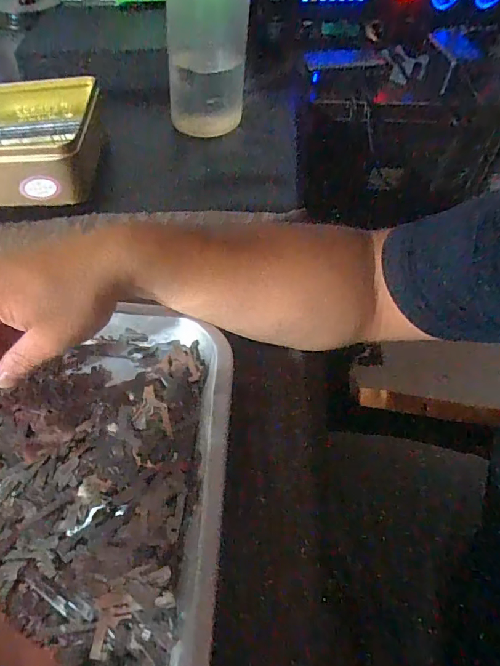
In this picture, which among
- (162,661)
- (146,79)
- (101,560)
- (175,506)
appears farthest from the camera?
(146,79)

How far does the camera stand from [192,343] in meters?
0.358

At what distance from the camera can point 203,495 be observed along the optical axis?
285 mm

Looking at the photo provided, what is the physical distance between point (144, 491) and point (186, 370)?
0.101m

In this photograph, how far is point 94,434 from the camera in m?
0.304

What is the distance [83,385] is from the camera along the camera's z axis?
1.095ft

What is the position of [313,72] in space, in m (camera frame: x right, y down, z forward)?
(0.087, -0.410, 0.764)

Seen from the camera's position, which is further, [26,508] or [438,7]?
[438,7]

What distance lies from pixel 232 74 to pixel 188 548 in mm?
551

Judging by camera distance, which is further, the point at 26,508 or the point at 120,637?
the point at 26,508

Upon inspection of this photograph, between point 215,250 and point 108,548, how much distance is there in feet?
0.683

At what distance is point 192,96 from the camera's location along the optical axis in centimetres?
60.0

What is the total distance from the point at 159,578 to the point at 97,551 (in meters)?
0.041

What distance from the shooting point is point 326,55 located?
2.622 feet

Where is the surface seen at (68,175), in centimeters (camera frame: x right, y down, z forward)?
(-19.5, -16.2, 44.8)

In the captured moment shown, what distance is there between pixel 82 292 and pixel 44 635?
0.637 feet

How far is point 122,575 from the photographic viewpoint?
246mm

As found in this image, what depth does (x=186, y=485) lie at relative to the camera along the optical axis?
0.285 m

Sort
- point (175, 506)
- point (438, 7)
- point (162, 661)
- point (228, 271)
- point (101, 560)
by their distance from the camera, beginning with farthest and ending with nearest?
point (438, 7), point (228, 271), point (175, 506), point (101, 560), point (162, 661)

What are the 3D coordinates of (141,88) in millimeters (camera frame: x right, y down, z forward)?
(-191, -398, 736)

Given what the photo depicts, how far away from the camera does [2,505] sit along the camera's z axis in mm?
260

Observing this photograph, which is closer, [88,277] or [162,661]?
[162,661]

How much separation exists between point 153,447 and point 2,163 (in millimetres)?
337
